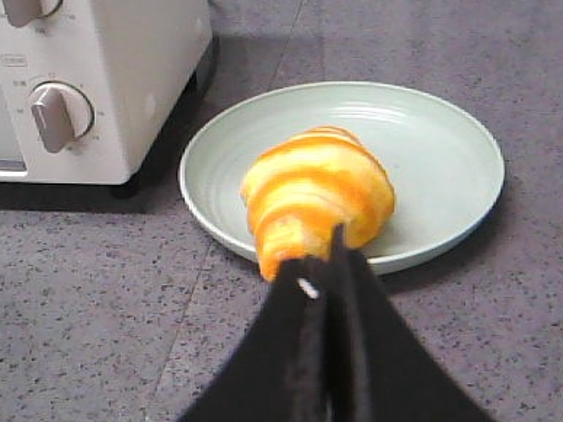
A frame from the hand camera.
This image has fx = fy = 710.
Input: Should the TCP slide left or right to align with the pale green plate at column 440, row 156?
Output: right
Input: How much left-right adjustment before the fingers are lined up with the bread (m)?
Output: 0.004 to the left
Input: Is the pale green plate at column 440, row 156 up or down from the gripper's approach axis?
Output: down
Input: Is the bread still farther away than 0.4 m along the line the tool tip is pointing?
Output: No.
